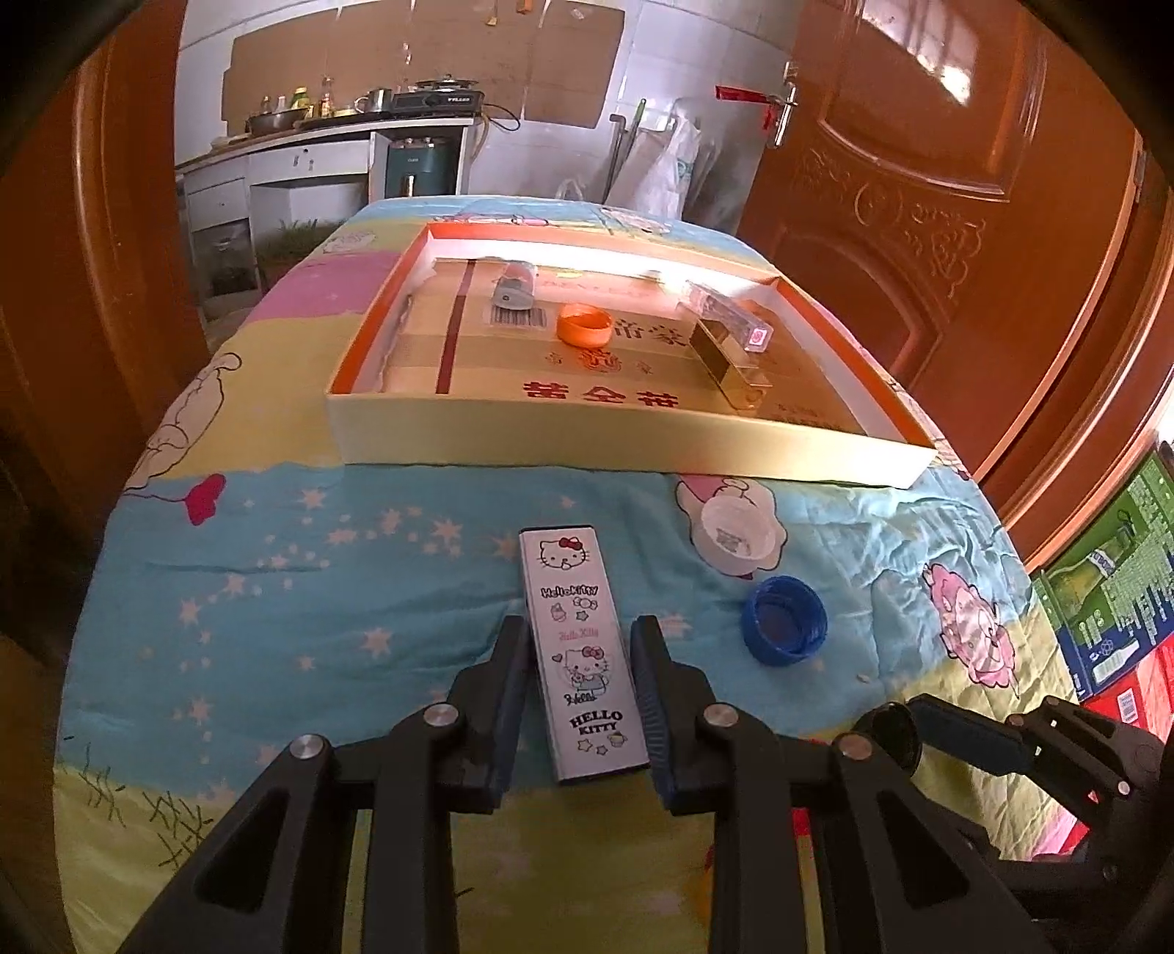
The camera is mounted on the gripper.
further back: the long white Hello Kitty box @ x=569, y=580 or the gold box @ x=734, y=360: the gold box
the orange cap-the shallow cardboard tray closer to camera: the shallow cardboard tray
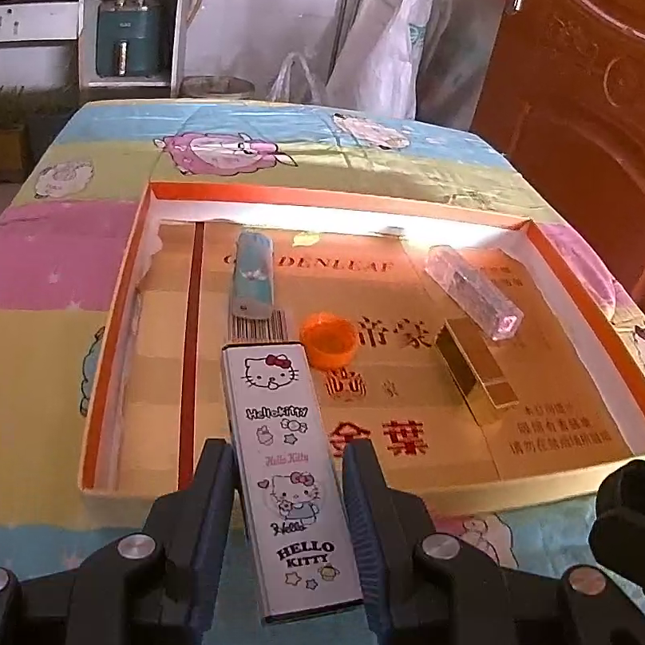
further back: the shallow orange-rimmed cardboard tray or the gold box @ x=476, y=372: the gold box
the teal case-the white Hello Kitty box @ x=290, y=472 closer to camera: the white Hello Kitty box
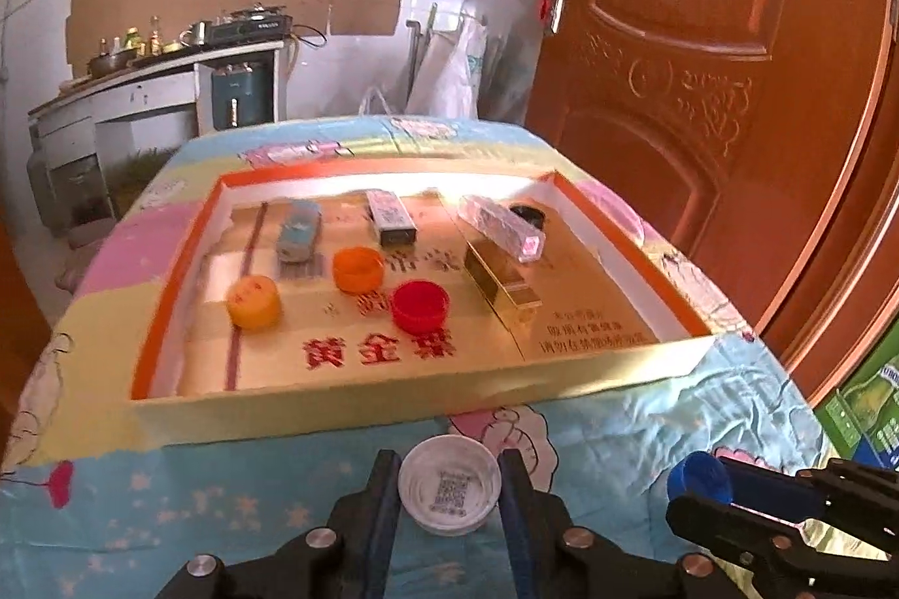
further back: the patterned cloth or the yellow cap @ x=253, y=303: the yellow cap
the tray-the gold box closer to camera: the tray
